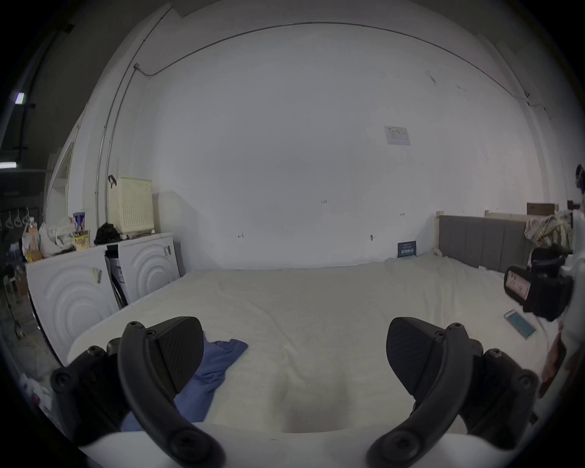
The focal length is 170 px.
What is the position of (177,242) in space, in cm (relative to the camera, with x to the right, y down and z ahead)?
(-107.1, 7.4, 138.3)

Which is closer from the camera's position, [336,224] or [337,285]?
[337,285]

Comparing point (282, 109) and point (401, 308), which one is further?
point (282, 109)

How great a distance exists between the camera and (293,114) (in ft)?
3.791

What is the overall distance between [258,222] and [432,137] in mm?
1682

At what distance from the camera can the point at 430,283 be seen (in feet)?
2.113

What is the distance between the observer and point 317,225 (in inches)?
48.49

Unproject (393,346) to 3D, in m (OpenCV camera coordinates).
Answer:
(0.056, 0.063, 0.074)

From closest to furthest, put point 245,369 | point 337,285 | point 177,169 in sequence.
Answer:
1. point 245,369
2. point 337,285
3. point 177,169

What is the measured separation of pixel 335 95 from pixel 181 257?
1.950m

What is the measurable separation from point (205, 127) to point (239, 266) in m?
1.264

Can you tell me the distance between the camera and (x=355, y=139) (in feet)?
3.719

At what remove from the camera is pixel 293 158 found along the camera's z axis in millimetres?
1199

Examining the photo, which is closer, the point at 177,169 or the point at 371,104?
the point at 371,104

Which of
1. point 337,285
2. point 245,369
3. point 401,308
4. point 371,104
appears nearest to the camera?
point 245,369

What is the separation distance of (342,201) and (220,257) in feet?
3.415

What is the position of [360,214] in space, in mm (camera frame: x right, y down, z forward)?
(493, -146, 1193)

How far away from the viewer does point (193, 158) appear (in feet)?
4.205

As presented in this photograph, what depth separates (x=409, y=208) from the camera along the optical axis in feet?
3.754

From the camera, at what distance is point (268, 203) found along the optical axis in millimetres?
1254

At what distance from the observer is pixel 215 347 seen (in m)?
0.397

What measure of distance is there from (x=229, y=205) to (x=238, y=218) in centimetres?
13.0

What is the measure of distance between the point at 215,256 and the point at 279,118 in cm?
123.0
